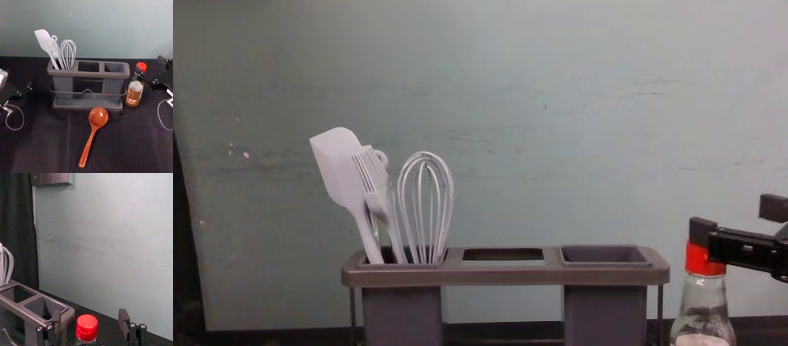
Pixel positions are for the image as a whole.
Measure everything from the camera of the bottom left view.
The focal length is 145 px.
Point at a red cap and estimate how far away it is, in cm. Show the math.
Pixel: (87, 327)
Opposite edges: (75, 328), (97, 329)
Size in the image = sqrt((97 - 75)**2 + (329 - 328)**2) = 22 px
Real size ~ 3.0 cm
Depth = focal length * real size / size in the image = 145 * 3.0 / 22 = 19.8 cm
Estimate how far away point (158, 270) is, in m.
0.640
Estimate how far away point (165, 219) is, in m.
0.583
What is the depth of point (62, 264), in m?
0.909
